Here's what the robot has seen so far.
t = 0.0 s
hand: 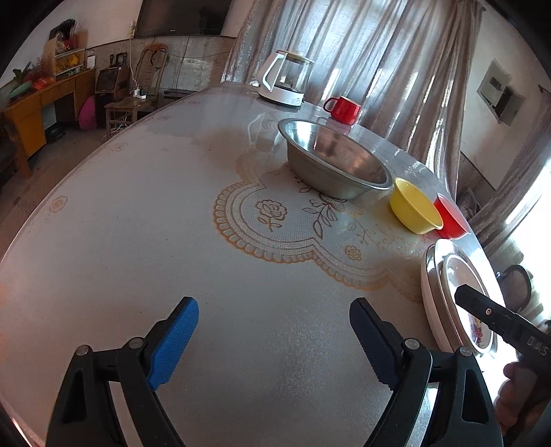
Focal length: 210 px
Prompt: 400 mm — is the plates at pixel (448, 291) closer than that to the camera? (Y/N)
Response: Y.

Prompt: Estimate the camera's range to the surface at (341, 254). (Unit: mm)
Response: 205

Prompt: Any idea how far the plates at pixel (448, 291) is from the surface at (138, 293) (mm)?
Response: 285

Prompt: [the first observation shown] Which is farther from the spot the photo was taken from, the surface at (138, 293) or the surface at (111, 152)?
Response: surface at (111, 152)

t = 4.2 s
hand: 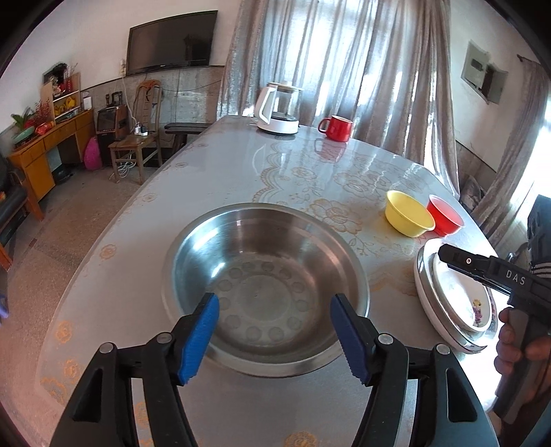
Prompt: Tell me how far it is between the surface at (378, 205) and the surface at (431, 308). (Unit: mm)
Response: 257

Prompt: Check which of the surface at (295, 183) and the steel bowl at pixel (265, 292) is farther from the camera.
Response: surface at (295, 183)

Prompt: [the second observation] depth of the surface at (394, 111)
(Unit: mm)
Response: 1350

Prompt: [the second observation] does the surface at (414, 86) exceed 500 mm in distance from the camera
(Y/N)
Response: Y.

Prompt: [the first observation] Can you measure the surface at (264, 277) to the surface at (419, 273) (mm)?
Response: 215

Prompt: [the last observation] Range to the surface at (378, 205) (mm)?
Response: 395

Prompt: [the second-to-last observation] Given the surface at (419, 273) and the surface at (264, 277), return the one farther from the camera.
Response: surface at (419, 273)

